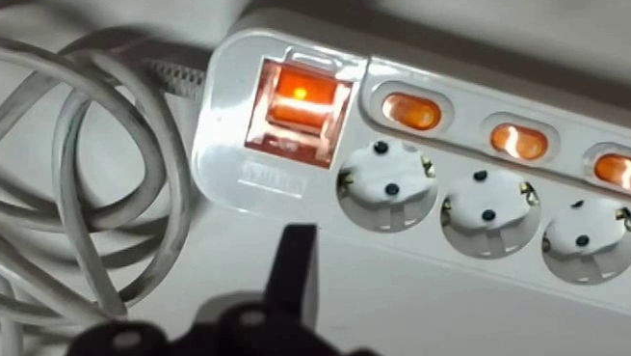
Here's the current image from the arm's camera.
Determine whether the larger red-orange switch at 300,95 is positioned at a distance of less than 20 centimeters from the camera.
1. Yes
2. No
2

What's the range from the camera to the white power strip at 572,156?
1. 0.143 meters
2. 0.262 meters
2

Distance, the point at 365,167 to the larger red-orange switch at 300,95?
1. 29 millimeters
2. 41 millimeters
2

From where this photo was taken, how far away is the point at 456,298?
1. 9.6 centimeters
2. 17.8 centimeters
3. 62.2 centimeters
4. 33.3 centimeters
4

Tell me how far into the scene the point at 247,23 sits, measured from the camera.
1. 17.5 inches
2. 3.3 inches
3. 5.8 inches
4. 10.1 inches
4

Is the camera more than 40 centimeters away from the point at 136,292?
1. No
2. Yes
1

